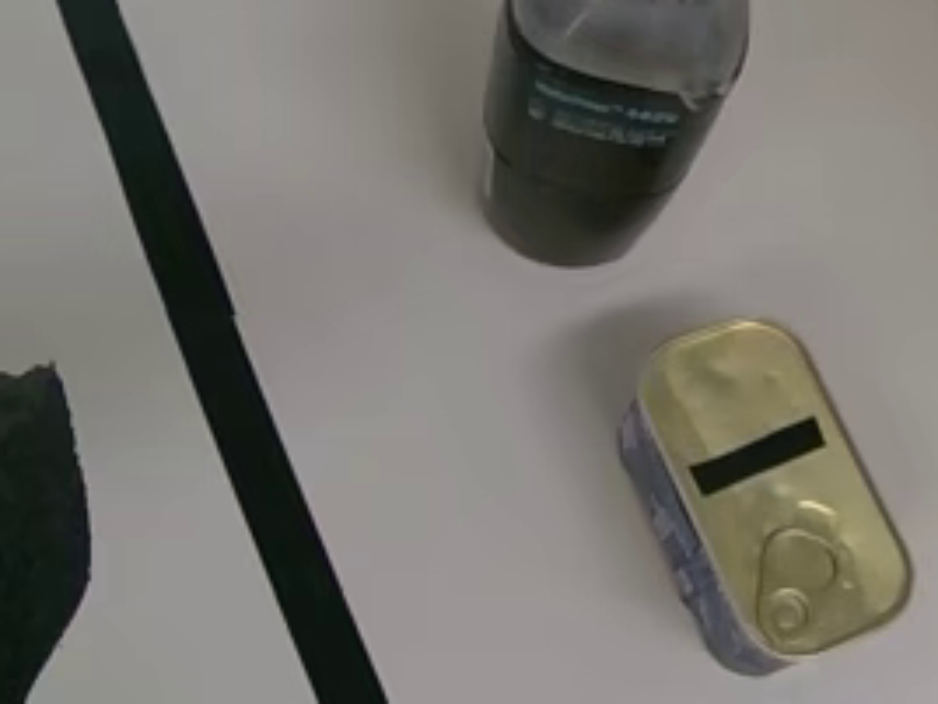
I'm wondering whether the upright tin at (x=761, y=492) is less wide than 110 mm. Yes
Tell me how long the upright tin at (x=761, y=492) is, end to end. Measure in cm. 9.9 cm
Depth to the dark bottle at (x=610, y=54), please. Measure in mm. 359 mm
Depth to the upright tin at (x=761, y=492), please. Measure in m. 0.402 m
